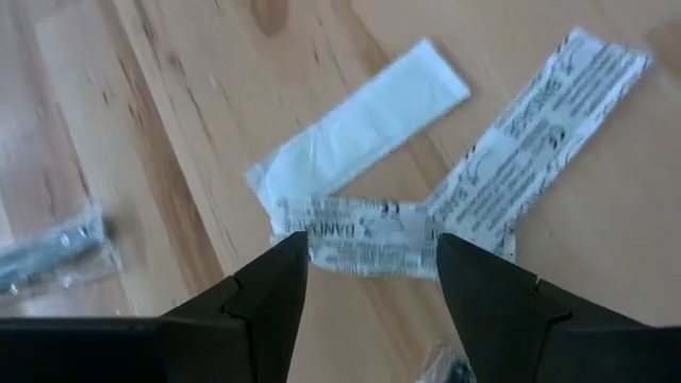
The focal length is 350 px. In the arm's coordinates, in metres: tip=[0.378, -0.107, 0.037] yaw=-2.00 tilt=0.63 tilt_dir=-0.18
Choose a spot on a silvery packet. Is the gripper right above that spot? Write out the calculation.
Silvery packet: at (54, 250)
Spot straight below the gripper: (379, 259)
Offset right in the picture ≈ -0.135 m
Offset up in the picture ≈ 0.005 m
Picture right, in the arm's axes = (cos(yaw), sin(yaw)) = (cos(-2.00), sin(-2.00)) = (-0.416, -0.909)
Picture up, in the arm's axes = (-sin(yaw), cos(yaw)) = (0.909, -0.416)
Move = offset right × picture right + offset up × picture up = -0.135 × (-0.416, -0.909) + 0.005 × (0.909, -0.416) = (0.061, 0.121) m
Target = tip + move = (0.378, -0.107) + (0.061, 0.121) = (0.439, 0.014) m
Distance to move = √(0.061² + 0.121²) = 0.136 m
Lined up (within 0.02 m)? 0.136 ≥ 0.02, so no
